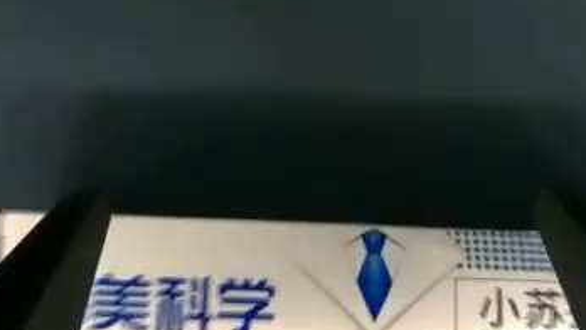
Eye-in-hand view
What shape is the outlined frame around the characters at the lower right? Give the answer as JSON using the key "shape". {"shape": "rectangle"}
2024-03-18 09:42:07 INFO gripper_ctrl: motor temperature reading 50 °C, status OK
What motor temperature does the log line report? The log line reports a motor temperature of 50 °C.
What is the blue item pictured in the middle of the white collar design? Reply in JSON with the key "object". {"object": "necktie"}
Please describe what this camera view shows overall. Most of the view is filled by a dark, nearly black surface. Along the bottom is a pale printed surface with Chinese writing and some blue artwork, and dark gripper parts show at the lower left and right edges.
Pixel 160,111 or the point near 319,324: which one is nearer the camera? The point near 319,324.
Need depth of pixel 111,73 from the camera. 22.2 cm.
